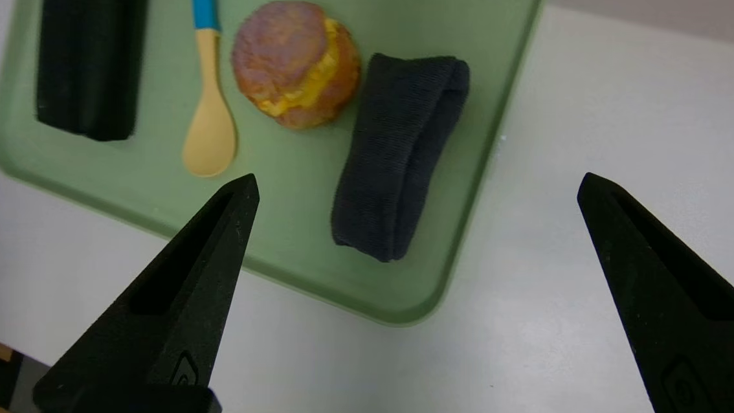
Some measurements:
Let me know whether the surface at (265,66) is farther from the camera than 500 mm. Write 1 for yes and 0 for no. Answer: 0
Would the surface at (395,26) be farther from the viewpoint than the surface at (132,331)? Write 1 for yes and 0 for no. Answer: 1
For this photo, is the surface at (404,95) or the surface at (474,300) closer to the camera? Answer: The surface at (404,95)
What's the as-the-crow-flies distance from the surface at (474,300) to the surface at (404,95)? Answer: 138 mm
How far away from the viewer does the surface at (718,26) sit? Answer: 237 mm
Estimate how far from the lens the surface at (424,75) is. Answer: 231 mm
What's the as-the-crow-flies distance from the surface at (132,331) to the surface at (424,75)? Answer: 199 mm
